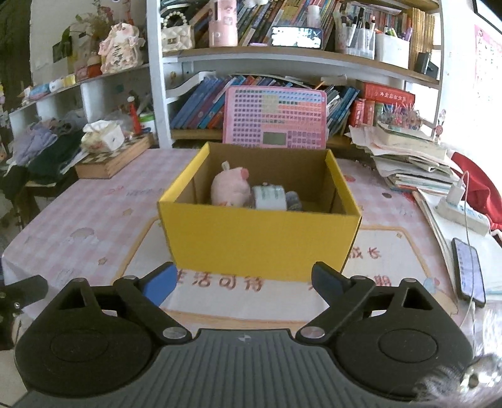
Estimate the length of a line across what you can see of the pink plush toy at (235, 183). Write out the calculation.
True span ≈ 6.6 cm
Endpoints: (212, 182), (249, 185)
Span in pixels = √((249 - 212)² + (185 - 182)²) = 37 px
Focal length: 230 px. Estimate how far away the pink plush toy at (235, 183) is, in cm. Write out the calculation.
Depth = focal length × true span / span in pixels = 230 × 6.6 / 37 = 41.0 cm
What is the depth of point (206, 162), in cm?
43.5
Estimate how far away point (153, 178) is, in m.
0.555
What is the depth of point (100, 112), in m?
0.867
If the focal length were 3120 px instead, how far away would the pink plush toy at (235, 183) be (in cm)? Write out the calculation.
Depth = focal length × true span / span in pixels = 3120 × 6.6 / 37 = 556.5 cm
